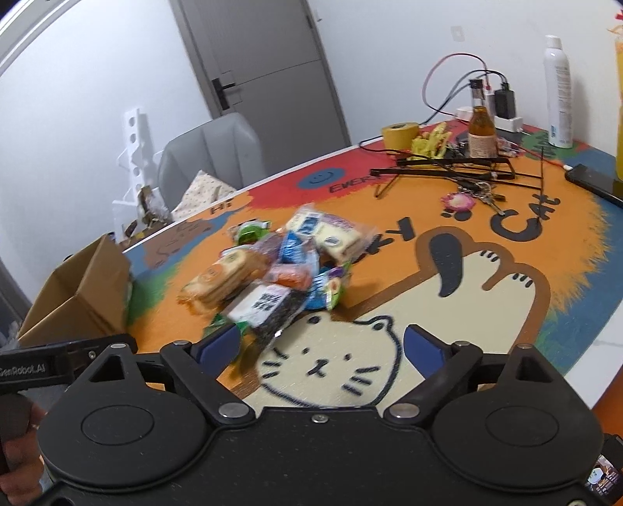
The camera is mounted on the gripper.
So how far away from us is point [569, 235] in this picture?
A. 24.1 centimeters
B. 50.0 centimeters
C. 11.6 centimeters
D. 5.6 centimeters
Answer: A
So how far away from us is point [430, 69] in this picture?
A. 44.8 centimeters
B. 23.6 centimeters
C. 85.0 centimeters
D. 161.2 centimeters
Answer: C
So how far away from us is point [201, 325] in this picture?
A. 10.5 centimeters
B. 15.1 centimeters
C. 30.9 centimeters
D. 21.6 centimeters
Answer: C
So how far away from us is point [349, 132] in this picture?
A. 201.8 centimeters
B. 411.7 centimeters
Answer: A
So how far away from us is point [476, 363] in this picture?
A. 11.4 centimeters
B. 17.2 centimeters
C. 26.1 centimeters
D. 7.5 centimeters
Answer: D
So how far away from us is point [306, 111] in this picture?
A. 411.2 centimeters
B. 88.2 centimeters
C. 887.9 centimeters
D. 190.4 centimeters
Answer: D
